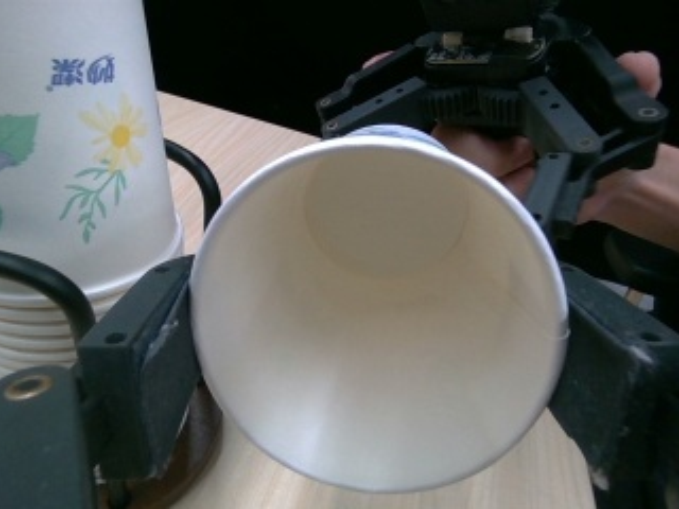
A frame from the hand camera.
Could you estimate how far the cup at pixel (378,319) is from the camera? 0.122 m
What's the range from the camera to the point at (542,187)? 0.141 m
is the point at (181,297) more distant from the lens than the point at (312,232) No
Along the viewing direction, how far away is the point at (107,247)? 0.124 m
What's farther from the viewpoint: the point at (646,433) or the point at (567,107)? The point at (567,107)
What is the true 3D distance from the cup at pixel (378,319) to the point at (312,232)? 0.032 m
